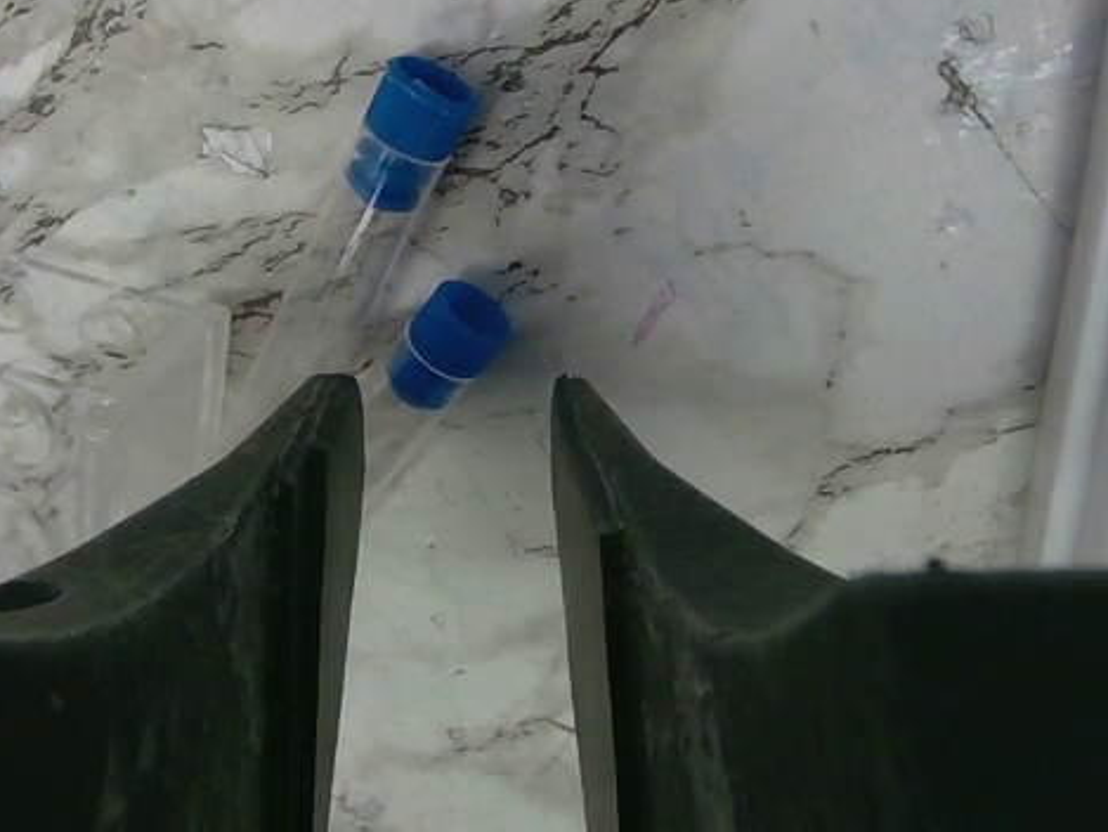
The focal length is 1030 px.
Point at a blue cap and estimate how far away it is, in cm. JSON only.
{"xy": [454, 336], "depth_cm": 14.6}
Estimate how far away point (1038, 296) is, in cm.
13.6
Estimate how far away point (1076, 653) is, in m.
0.032
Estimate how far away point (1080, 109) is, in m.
0.126
